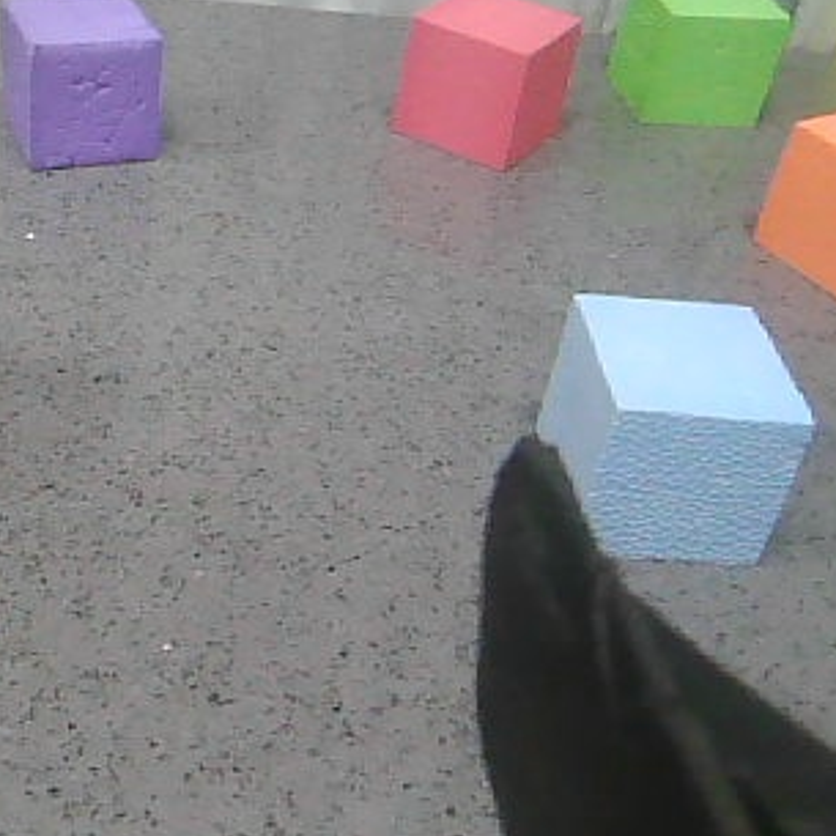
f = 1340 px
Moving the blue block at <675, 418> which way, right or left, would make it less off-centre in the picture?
left
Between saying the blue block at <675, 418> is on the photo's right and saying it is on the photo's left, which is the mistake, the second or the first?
the second
